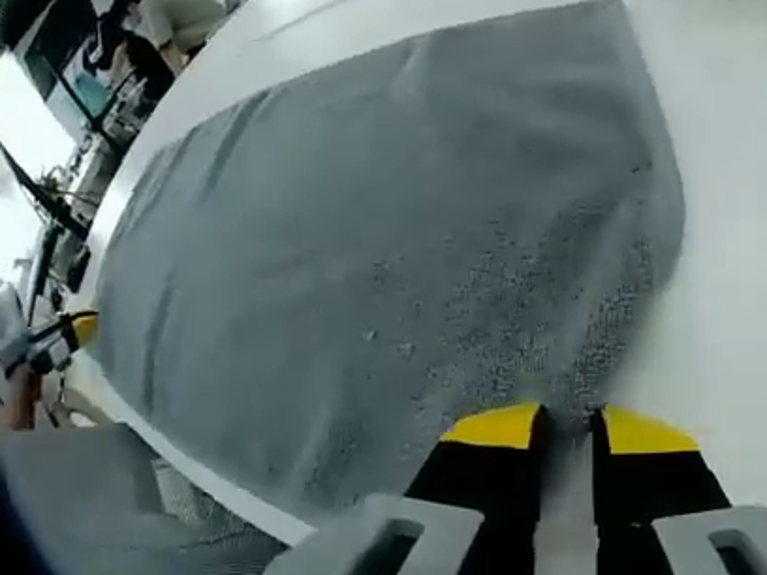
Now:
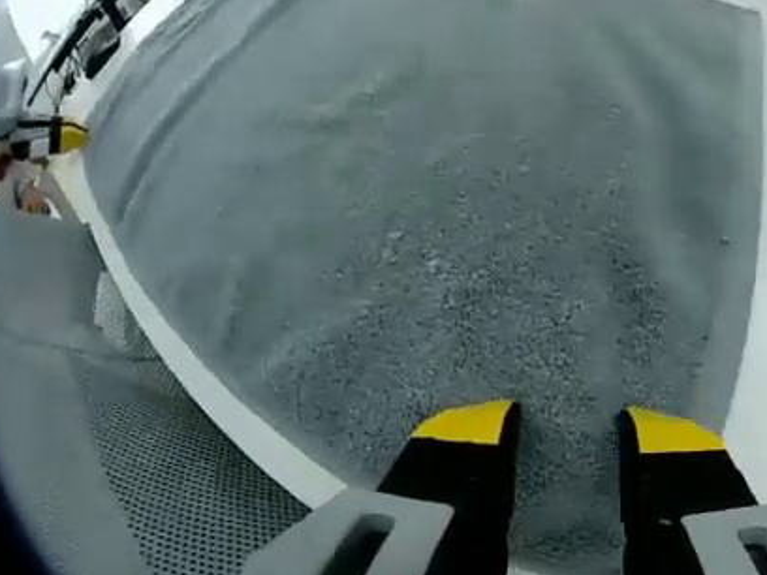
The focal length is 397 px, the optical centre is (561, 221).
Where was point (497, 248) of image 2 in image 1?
[453, 310]
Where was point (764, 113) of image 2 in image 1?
[653, 87]
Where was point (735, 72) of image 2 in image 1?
[615, 62]
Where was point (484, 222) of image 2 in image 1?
[435, 293]
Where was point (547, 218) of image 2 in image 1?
[486, 268]
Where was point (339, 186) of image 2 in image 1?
[314, 309]
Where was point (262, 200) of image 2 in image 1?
[259, 344]
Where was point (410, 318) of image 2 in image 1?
[405, 395]
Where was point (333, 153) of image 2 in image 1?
[301, 283]
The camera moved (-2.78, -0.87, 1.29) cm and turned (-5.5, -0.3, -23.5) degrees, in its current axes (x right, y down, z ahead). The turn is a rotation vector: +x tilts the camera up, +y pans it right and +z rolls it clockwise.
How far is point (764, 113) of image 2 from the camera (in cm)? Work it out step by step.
In image 1: (653, 87)
Lens distortion: too large to triangulate
Estimated depth: about 18.9 cm
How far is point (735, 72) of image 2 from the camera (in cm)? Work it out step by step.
In image 1: (615, 62)
Lens distortion: too large to triangulate
Estimated depth: about 20.5 cm
